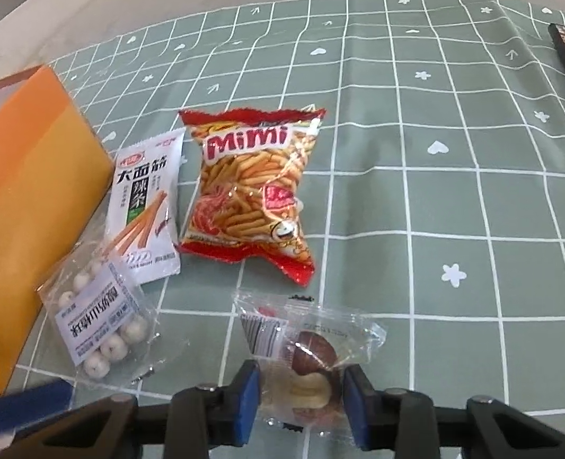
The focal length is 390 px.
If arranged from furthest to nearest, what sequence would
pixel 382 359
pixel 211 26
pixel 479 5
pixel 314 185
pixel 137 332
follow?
pixel 211 26, pixel 479 5, pixel 314 185, pixel 137 332, pixel 382 359

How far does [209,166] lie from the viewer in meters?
0.205

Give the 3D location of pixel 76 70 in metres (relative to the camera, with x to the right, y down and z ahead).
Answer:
(-0.308, -0.247, 0.507)

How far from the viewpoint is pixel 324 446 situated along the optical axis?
157mm

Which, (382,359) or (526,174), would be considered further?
(526,174)

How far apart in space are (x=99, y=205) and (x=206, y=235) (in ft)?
0.416

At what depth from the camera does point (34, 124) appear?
0.717ft

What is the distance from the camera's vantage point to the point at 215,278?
223mm

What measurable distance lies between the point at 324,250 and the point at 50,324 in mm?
187

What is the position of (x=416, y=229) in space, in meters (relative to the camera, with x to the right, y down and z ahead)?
(0.074, -0.001, 0.213)

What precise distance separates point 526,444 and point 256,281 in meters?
0.168

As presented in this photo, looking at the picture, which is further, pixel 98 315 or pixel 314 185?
pixel 314 185

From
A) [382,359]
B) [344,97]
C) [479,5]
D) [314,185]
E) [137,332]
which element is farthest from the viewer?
[479,5]

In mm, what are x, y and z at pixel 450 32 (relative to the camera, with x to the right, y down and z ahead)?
(167, -208, 347)

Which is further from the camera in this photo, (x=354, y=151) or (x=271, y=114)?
(x=354, y=151)

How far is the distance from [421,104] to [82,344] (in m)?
0.281

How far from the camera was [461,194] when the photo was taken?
0.725ft

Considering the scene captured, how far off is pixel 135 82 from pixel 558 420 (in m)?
0.473

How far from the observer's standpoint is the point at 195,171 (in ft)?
0.927

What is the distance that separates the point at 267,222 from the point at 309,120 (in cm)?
5.7

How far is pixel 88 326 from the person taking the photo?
0.658 feet

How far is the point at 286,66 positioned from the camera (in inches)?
13.76

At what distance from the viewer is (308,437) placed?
161 millimetres
